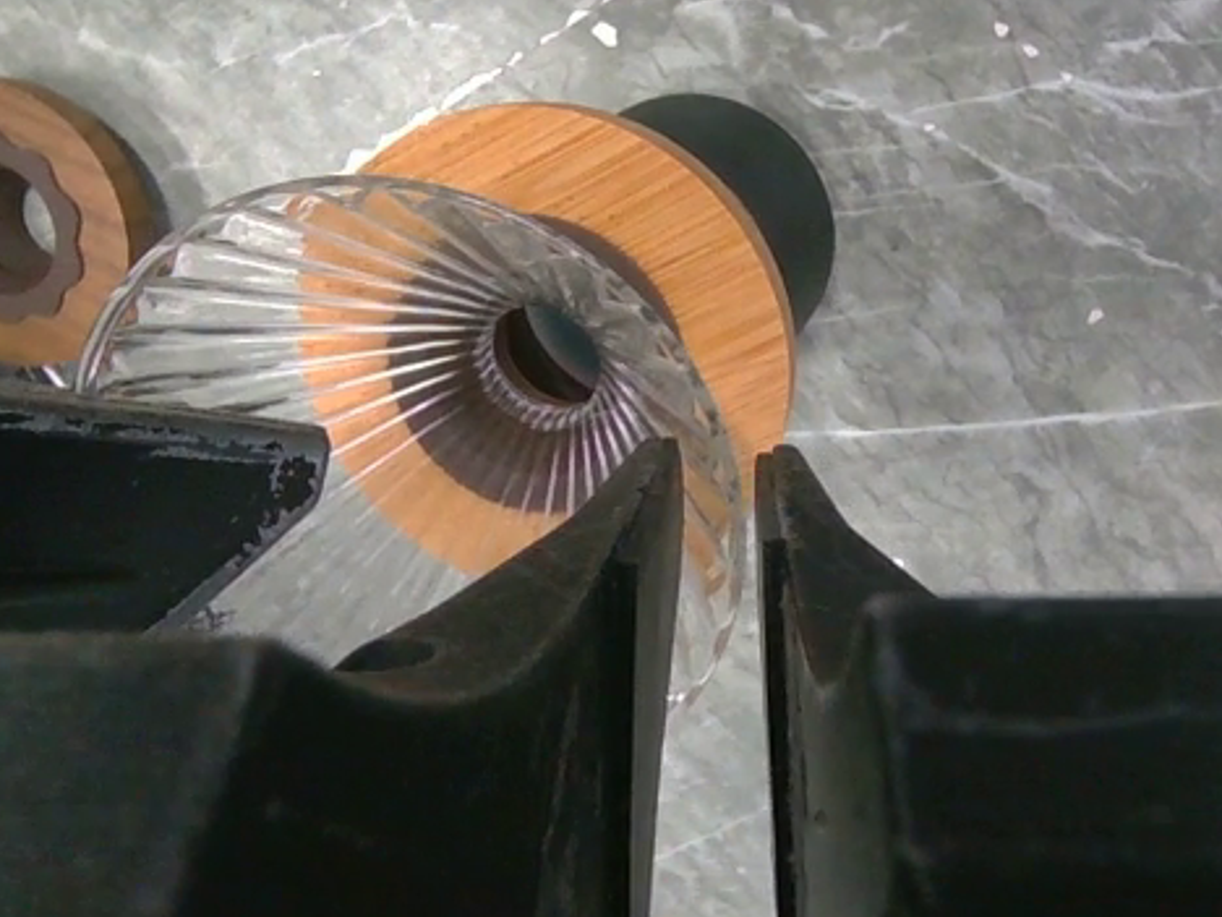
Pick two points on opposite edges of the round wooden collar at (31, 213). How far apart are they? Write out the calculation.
Physical size ≈ 9.8 cm
Edges: (31, 87), (31, 364)
Size in the image = 364 - 87 = 277 px
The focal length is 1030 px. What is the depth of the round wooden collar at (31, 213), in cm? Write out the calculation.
Depth = focal length · physical size / size in the image = 1030 · 9.8 / 277 = 36.4 cm
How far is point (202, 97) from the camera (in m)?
0.352
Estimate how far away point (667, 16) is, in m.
0.319
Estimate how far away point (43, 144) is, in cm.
33.7
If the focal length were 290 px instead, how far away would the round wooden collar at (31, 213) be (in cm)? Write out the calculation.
Depth = focal length · physical size / size in the image = 290 · 9.8 / 277 = 10.3 cm
